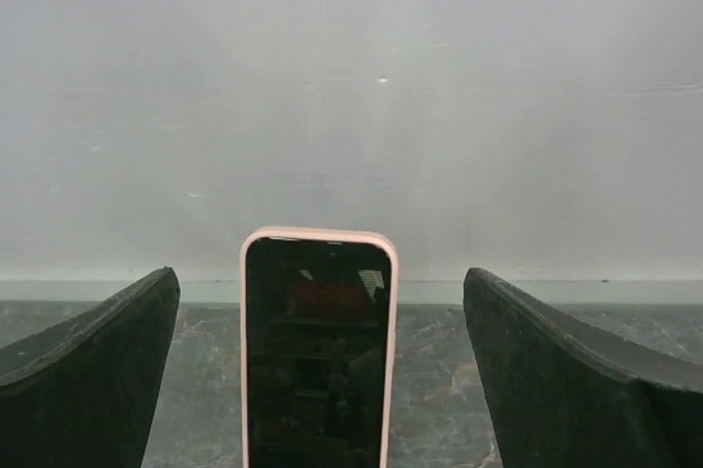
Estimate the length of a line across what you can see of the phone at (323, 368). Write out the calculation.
Actual size ≈ 7.5 cm
Endpoints: (241, 365), (390, 372)
Size in the image = √((390 − 241)² + (372 − 365)²) = 149 px
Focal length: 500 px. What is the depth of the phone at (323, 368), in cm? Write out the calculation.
Distance from the camera = focal length × actual size ÷ size in the image = 500 × 7.5 ÷ 149 = 25.2 cm
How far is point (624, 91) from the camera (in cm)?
27.8
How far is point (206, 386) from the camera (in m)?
0.383
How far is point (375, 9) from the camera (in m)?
0.252
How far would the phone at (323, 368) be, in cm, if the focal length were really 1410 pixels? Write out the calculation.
Distance from the camera = focal length × actual size ÷ size in the image = 1410 × 7.5 ÷ 149 = 71.0 cm
